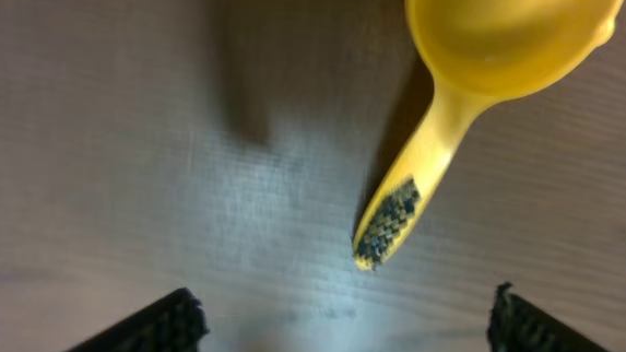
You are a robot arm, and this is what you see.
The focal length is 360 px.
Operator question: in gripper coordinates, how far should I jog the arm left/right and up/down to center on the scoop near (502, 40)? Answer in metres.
right 0.058 m / up 0.064 m

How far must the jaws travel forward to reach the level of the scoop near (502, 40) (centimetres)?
around 7.2 cm

